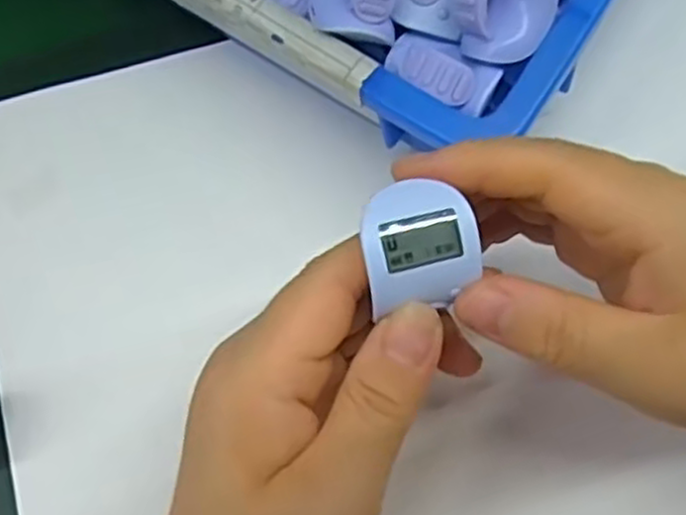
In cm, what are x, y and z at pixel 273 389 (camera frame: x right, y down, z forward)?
(-1.7, 3.4, 19.6)

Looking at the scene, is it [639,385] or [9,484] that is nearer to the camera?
[639,385]

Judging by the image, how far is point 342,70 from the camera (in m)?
0.260

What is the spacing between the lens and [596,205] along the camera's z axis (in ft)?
0.631

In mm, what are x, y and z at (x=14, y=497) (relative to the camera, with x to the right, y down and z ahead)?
(-118, 87, 290)

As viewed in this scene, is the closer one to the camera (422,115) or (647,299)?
(647,299)

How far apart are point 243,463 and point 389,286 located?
2.26 inches

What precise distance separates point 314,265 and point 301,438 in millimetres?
45

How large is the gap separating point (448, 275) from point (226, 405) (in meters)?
0.067

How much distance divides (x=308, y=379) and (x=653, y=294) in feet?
0.313

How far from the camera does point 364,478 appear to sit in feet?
0.631

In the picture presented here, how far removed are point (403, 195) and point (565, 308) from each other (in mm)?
52

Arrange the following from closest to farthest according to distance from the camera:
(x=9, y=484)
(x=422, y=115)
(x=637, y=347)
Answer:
(x=637, y=347) → (x=422, y=115) → (x=9, y=484)

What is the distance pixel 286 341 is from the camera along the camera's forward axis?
200 millimetres

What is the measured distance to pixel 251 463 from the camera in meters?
0.194

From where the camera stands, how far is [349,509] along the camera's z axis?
0.190m

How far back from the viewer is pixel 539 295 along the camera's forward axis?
0.642 feet

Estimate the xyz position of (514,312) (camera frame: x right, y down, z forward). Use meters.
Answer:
(0.045, 0.015, 0.197)

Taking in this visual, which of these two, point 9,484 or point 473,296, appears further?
point 9,484

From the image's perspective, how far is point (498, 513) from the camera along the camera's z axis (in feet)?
0.901

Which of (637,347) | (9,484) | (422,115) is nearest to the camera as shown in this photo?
(637,347)

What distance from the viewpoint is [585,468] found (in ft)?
0.895

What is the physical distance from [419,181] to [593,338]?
0.061 m
